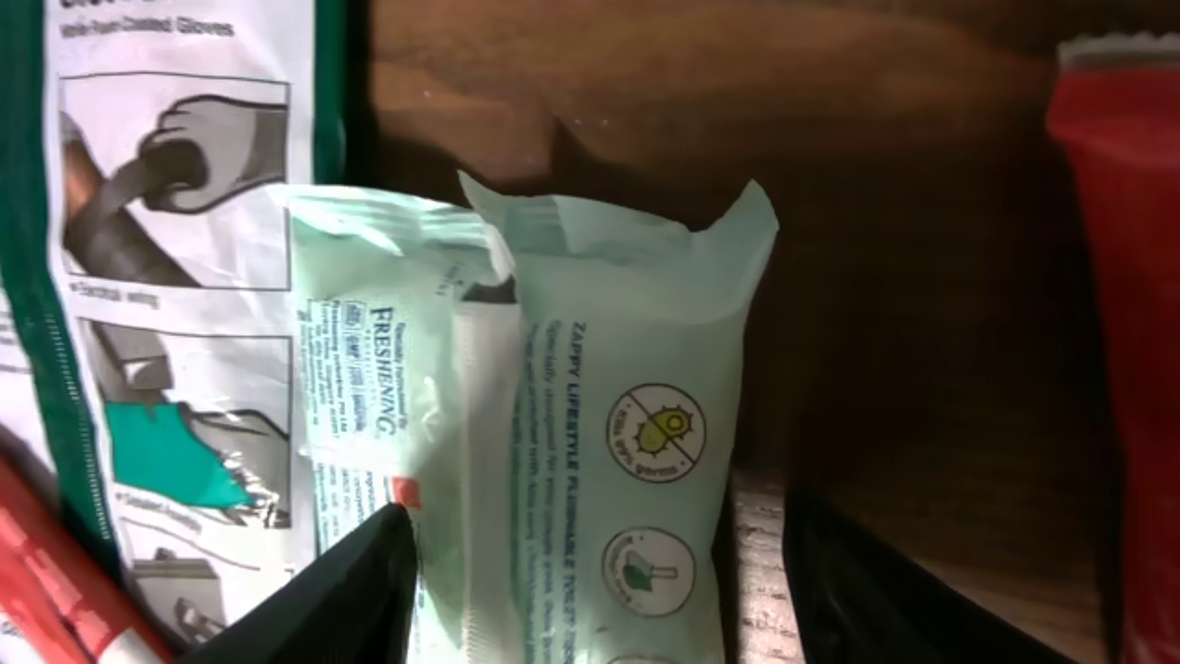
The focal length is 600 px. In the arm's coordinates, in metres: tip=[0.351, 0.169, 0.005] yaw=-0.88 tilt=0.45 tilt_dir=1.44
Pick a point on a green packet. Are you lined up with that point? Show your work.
Green packet: pixel (627, 425)
Going straight down, the gripper lands at: (583, 548)
Offset right in the image ≈ 0.008 m
Offset up in the image ≈ 0.022 m
Image right, in the arm's axes = (cos(yaw), sin(yaw)) = (cos(-0.88), sin(-0.88)) = (0.637, -0.771)
Image up, in the arm's axes = (-sin(yaw), cos(yaw)) = (0.771, 0.637)
Move = offset right · image right + offset up · image up = 0.008 · (0.637, -0.771) + 0.022 · (0.771, 0.637) = (0.022, 0.008) m
Goal = tip + move = (0.351, 0.169) + (0.022, 0.008) = (0.373, 0.177) m
Length of the move = √(0.022² + 0.008²) = 0.023 m
Lined up (within 0.02 m)? 0.023 ≥ 0.02, so no
